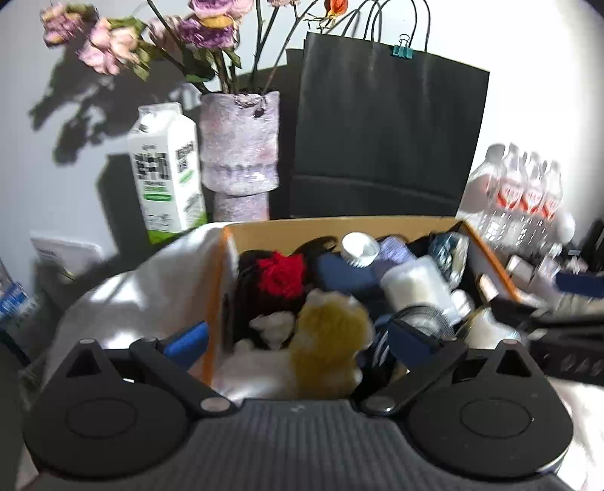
Q: How far from the camera would you say the surface at <302, 206> is? A rough figure will do.
A: About 401 millimetres
Q: Find out if the white cloth at <143, 287> is farther than 400 millimetres from the camera
(yes/no)
A: No
Q: Compute the depth of the black paper bag in camera coordinates. A rough figure will do.
A: About 329 millimetres
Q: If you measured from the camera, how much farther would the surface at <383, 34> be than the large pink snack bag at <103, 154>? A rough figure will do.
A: No large pink snack bag in this image
Q: Where in the image can you see the red fluffy ball?
A: <281, 277>
